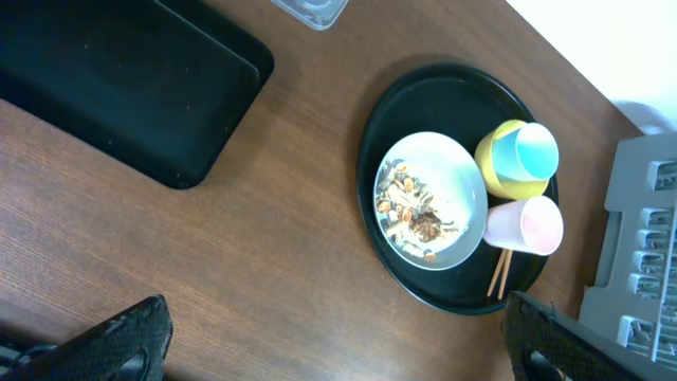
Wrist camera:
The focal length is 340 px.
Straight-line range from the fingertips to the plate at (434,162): 42 cm.
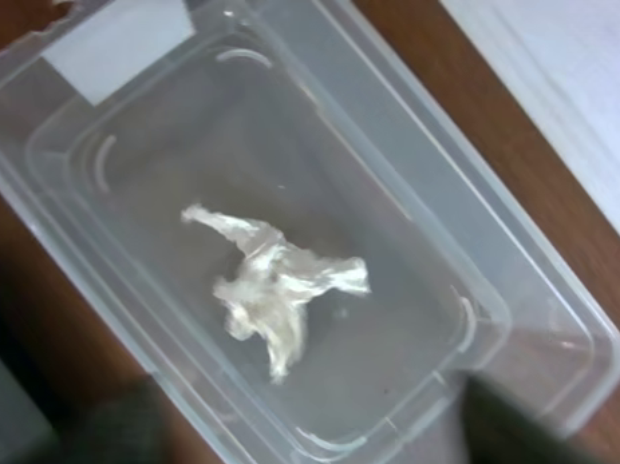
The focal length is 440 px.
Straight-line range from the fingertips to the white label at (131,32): 23 cm.
